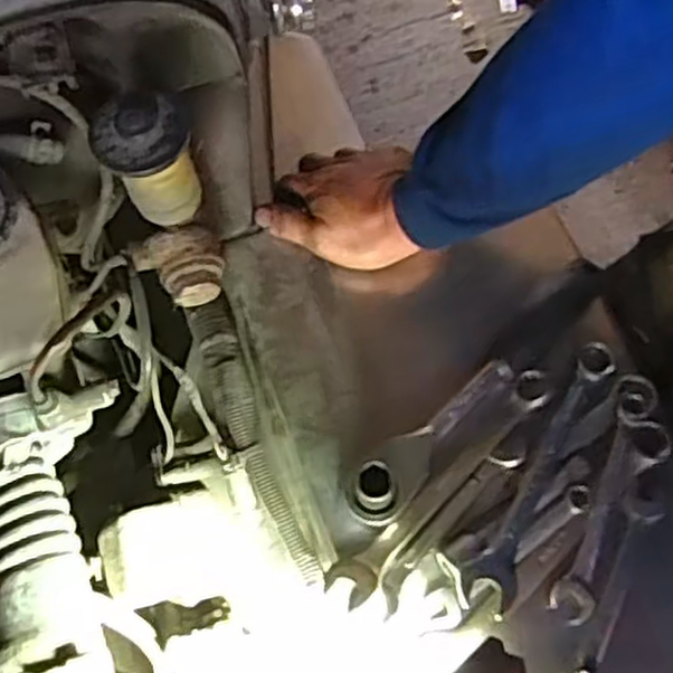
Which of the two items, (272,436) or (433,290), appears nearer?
(272,436)

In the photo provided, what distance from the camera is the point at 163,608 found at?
0.642 meters

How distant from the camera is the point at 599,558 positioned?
0.537 m

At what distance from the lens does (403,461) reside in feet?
1.799

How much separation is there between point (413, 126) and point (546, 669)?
1187mm

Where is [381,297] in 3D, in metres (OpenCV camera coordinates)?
(0.035, -0.030, 0.629)

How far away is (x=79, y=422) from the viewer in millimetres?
523

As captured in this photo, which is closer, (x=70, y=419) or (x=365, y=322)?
(x=70, y=419)

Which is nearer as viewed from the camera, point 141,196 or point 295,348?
point 141,196

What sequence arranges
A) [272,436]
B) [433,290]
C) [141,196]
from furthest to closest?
1. [433,290]
2. [272,436]
3. [141,196]

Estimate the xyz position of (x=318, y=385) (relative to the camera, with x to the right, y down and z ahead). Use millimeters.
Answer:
(-13, 33, 580)

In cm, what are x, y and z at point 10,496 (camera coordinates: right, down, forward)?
(-20.7, 10.1, 52.8)

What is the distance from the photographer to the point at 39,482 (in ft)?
1.788

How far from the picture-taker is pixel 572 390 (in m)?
0.573

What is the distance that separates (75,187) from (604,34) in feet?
1.198

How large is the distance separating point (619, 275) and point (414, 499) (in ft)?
0.910

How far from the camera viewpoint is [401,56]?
5.358 feet

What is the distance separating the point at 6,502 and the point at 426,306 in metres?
0.324

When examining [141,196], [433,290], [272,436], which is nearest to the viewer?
[141,196]

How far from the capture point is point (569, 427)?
0.564 meters

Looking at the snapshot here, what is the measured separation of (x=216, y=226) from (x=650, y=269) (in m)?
0.334

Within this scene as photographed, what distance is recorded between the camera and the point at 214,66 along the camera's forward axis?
2.117ft

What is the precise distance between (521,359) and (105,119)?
0.319 meters
